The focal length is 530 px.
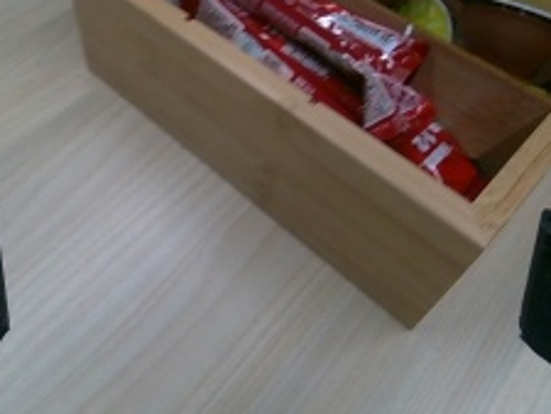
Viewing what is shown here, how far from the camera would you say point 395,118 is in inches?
8.20

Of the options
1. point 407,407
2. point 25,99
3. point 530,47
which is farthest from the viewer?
point 25,99

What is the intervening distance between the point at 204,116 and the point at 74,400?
13.5 cm

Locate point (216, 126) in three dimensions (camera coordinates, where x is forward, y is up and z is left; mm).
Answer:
(246, 38, 28)

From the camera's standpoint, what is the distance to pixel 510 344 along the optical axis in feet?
0.788

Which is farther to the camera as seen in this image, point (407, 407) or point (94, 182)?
point (94, 182)

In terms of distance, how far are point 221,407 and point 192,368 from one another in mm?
19

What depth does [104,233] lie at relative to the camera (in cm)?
24.6

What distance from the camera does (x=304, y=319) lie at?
235 millimetres

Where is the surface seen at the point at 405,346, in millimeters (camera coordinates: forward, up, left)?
(233, -59, -54)

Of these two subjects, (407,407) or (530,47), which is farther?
(530,47)

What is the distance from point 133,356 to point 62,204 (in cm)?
8.7

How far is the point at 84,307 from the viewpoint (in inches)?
8.83

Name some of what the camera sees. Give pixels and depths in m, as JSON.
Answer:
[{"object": "red sachets", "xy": [309, 33], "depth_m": 0.218}]

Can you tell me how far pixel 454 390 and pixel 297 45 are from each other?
0.518ft

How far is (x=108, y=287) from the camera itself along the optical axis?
0.231m

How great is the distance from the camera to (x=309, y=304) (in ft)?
0.784

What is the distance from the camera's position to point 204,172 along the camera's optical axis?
274mm
